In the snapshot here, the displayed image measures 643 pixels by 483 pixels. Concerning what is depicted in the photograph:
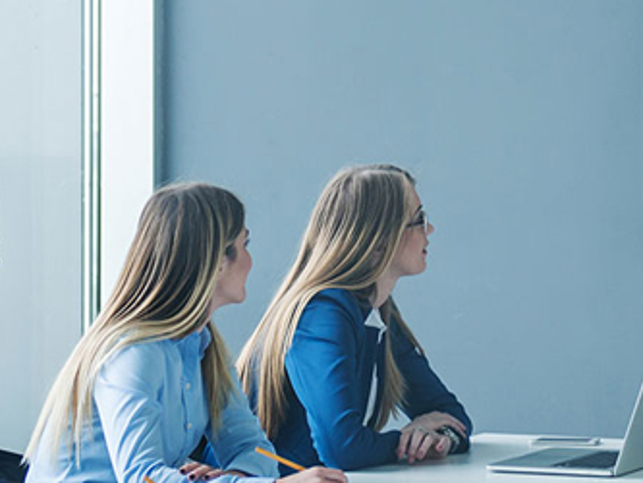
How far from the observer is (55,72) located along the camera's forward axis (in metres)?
4.38

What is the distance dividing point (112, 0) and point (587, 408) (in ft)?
5.22

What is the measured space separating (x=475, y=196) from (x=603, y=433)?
2.18ft

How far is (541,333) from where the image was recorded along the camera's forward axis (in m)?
4.47

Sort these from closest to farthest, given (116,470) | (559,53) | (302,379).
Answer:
(116,470)
(302,379)
(559,53)

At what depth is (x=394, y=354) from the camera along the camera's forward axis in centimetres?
367

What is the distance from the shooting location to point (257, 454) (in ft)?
9.95

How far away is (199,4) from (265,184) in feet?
1.61

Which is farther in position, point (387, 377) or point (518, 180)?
point (518, 180)

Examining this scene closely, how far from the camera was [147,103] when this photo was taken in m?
4.76

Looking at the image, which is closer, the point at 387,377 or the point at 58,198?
the point at 387,377

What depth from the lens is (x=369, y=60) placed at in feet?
15.0

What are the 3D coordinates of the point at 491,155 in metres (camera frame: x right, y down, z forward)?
(0.42, -0.21, 4.45)

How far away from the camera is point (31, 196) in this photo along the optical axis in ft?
13.2

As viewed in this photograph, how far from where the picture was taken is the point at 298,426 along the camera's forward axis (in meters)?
3.34

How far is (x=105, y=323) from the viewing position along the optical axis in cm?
284

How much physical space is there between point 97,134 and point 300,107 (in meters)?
0.54

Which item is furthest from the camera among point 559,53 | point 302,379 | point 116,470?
point 559,53

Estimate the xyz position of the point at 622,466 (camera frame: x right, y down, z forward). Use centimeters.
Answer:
(50, 37, 301)

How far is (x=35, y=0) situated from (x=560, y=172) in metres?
1.29

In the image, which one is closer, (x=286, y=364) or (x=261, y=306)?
(x=286, y=364)

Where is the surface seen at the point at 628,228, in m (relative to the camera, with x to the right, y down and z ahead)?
(0.73, -0.03, 4.33)

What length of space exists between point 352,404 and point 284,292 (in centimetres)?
36
